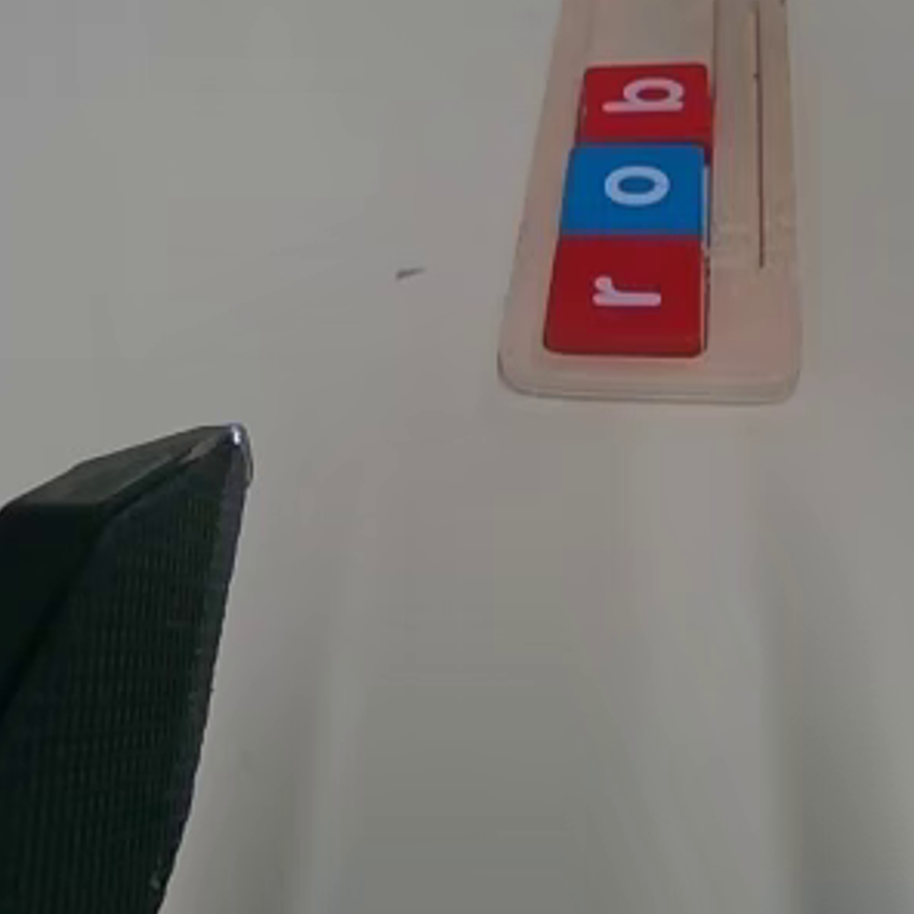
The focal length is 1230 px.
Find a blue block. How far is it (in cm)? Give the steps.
Location: (628, 189)
Opposite edges: (566, 191), (705, 191)
Size in pixels = 705 - 566 = 139 px
True size ≈ 3.0 cm
Distance = focal length · true size / size in pixels = 1230 · 3.0 / 139 = 26.5 cm
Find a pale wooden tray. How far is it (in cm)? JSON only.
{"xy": [646, 4], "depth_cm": 32.3}
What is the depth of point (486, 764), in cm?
18.9
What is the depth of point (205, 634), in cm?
9.3
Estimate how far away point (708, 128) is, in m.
0.279
